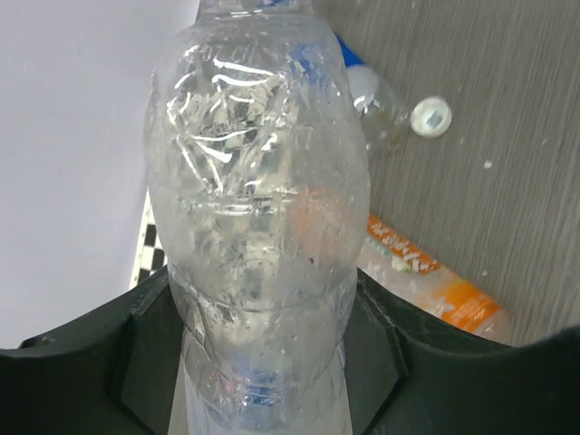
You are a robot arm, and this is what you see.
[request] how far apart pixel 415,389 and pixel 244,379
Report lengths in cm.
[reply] approx 4.7cm
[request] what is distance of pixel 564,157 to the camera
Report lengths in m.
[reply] Somewhere near 0.269m.
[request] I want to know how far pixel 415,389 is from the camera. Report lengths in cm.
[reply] About 6.7cm from the camera.
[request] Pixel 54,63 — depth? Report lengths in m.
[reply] 0.543m, roughly.
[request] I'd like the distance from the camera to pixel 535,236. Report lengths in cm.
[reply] Maybe 27.2cm.
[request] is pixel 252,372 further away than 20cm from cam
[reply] no
